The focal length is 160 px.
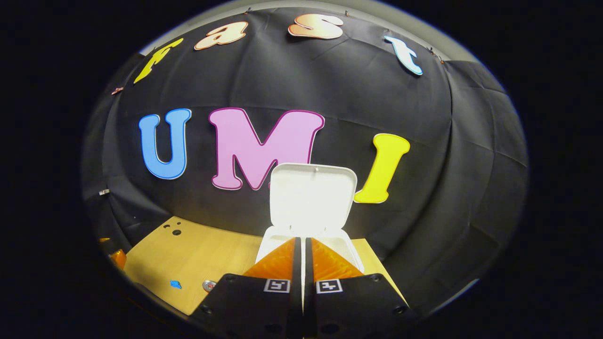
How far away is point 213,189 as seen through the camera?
1.596 ft

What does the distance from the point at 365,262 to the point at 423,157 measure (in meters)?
0.57

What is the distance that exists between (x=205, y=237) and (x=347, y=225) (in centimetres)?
68.2

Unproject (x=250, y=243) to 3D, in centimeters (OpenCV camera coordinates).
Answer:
(-24.3, 36.6, 61.5)

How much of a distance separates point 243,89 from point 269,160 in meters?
0.27

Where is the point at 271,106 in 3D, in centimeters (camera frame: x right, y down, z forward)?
(-8.8, -21.8, 38.4)

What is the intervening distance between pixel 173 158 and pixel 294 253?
575mm

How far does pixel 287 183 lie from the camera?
1.073 ft

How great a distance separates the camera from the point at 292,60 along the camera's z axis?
333 millimetres

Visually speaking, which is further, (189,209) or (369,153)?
(189,209)

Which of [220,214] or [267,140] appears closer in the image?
[267,140]

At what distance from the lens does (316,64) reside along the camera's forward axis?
1.120ft

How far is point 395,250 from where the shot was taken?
0.63 m

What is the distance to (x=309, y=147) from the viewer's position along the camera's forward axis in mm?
439

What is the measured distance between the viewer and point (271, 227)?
1.179 ft

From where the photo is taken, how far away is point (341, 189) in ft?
1.12

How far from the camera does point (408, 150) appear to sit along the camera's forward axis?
1.478ft

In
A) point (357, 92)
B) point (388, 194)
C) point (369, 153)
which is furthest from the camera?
point (388, 194)

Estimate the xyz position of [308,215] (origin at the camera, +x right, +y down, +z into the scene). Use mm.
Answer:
(15, 115, 359)

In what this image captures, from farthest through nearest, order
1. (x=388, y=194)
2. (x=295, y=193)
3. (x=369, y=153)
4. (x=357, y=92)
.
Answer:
1. (x=388, y=194)
2. (x=369, y=153)
3. (x=357, y=92)
4. (x=295, y=193)

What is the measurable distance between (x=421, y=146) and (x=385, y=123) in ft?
0.69

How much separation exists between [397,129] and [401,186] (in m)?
0.26

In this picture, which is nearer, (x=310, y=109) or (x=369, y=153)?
(x=310, y=109)
